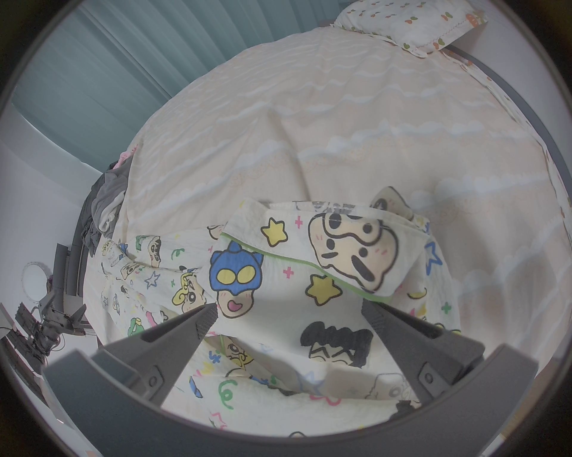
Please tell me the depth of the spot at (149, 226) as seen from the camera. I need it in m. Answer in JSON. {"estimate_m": 0.212}
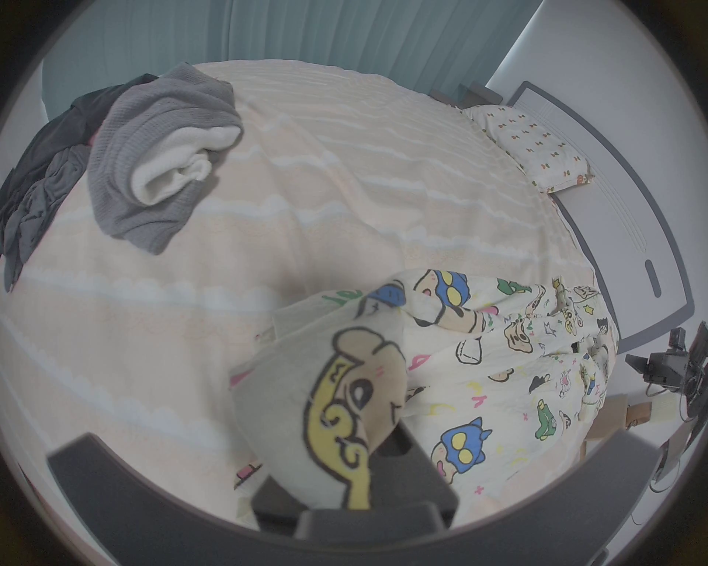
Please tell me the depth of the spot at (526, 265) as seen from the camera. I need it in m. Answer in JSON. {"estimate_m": 0.212}
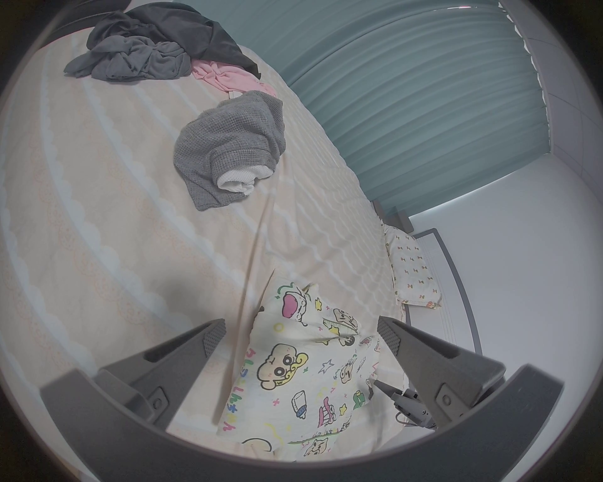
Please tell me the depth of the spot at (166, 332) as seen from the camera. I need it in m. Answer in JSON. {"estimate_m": 0.104}
